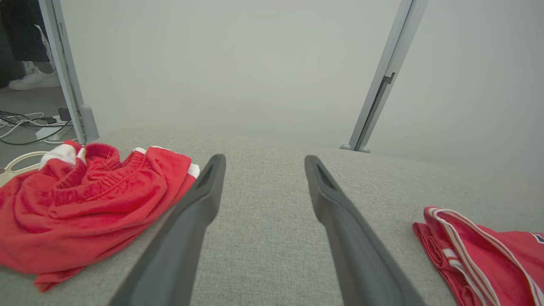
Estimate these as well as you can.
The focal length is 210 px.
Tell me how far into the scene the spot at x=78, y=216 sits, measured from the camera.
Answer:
174 mm.
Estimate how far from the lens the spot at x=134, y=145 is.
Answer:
361 mm.
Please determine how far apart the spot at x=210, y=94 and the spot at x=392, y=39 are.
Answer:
574 mm.
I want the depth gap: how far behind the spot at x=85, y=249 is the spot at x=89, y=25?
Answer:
438 mm.
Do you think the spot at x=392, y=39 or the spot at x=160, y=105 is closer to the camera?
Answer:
The spot at x=392, y=39.
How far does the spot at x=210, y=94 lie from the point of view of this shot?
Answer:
693 mm.
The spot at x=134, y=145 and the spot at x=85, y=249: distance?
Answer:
235 mm.
